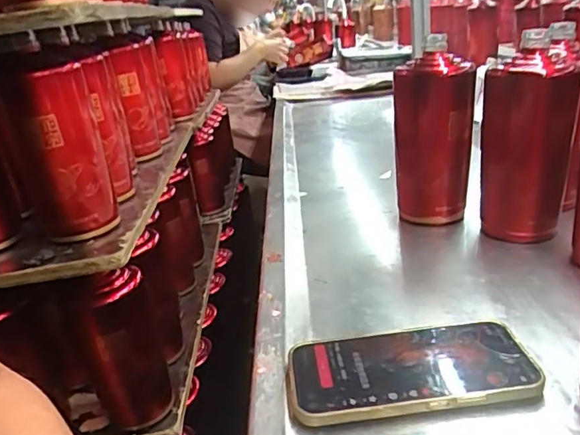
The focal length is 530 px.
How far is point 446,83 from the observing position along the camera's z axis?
0.508 m

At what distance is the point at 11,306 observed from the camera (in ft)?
1.717

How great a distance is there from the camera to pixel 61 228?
50.9cm

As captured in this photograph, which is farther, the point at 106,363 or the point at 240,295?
the point at 240,295

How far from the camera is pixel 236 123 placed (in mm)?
1550

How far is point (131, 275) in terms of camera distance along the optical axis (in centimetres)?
53.1

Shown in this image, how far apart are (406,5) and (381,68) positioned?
19.0 cm

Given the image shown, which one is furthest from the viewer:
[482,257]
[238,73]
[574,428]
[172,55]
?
[238,73]

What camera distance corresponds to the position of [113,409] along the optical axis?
55.4 cm

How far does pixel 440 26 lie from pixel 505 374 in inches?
49.99

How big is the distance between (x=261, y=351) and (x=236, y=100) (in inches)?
47.69

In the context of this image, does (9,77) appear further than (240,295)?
No

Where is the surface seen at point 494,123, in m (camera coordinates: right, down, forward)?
(0.231, -0.106, 0.595)

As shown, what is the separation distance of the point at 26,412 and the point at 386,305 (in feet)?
0.890

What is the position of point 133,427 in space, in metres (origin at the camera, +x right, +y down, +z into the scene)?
(-0.167, 0.224, 0.557)

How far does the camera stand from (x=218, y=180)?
3.654 feet

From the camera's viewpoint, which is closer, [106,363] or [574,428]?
[574,428]

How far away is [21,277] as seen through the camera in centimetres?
47.5

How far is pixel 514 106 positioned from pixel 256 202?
4.190 ft

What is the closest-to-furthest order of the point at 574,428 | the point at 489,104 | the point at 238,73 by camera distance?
the point at 574,428 → the point at 489,104 → the point at 238,73

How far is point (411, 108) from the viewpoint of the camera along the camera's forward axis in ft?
1.949

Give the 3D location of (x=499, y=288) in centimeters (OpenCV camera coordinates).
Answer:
(17.8, 6.0, 44.3)

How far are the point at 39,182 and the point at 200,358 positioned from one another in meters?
0.346
